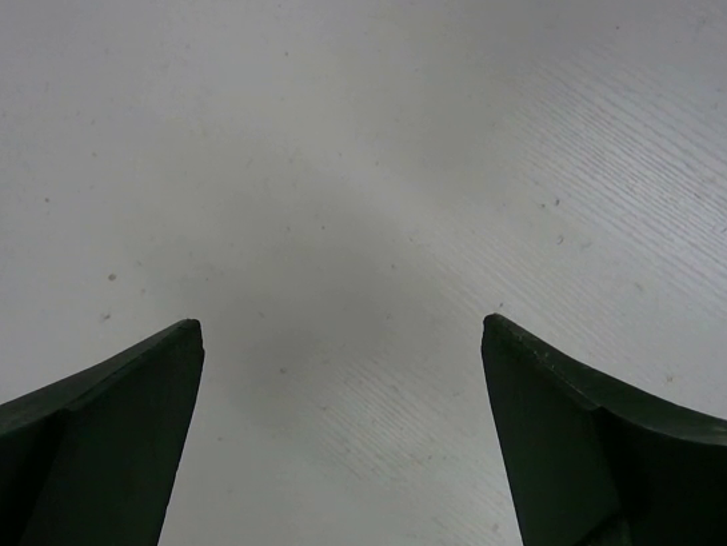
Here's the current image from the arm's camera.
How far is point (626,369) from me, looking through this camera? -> About 260 millimeters
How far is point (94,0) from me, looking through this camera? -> About 319 millimeters
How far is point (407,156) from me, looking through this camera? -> About 278 millimeters
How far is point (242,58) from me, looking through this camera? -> About 297 millimeters
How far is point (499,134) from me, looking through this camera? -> About 264 millimeters
